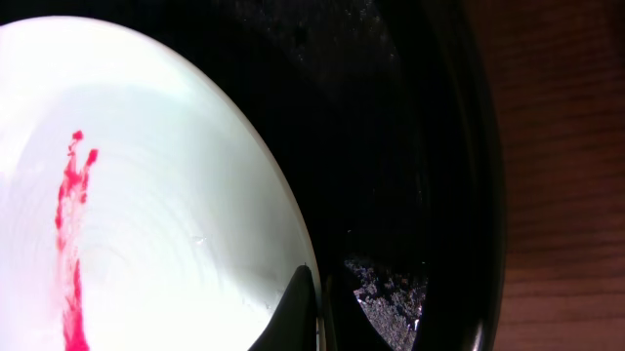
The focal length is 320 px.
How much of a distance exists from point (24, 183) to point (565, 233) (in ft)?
0.70

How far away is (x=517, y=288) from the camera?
0.366 feet

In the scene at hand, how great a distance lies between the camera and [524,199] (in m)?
0.11

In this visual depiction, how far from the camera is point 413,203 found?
0.11 m

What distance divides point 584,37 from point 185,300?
167 millimetres

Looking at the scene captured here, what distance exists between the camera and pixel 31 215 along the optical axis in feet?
0.45

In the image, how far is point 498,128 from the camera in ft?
0.35

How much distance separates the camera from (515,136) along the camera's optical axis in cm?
10.5

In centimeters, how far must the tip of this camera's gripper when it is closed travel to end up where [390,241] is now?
3.7

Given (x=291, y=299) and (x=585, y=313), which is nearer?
(x=291, y=299)

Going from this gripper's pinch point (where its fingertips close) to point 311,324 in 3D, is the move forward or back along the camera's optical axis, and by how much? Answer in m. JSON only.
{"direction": "back", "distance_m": 0.029}

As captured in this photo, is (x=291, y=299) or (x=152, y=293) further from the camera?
(x=152, y=293)

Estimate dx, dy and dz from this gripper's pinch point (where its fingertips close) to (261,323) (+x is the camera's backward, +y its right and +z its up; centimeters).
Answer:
(-2.5, -1.8, -2.2)

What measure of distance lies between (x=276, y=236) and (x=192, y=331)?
0.183 ft

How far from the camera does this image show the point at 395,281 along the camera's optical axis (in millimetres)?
117

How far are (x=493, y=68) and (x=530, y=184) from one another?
0.04m

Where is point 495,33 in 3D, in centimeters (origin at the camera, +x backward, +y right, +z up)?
(-10.2, 6.0, 4.6)

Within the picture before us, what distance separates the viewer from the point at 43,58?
4.87 inches

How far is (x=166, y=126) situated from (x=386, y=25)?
8.6 cm

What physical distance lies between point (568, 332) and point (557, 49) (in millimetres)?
97

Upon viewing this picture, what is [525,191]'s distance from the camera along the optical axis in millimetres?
107

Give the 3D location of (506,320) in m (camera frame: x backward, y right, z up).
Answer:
(-0.114, 0.071, -0.053)

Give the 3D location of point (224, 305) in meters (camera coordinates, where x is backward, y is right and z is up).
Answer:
(-0.122, -0.033, -0.051)

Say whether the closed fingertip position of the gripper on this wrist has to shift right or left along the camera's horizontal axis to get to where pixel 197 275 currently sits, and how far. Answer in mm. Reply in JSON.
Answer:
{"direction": "left", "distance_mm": 43}
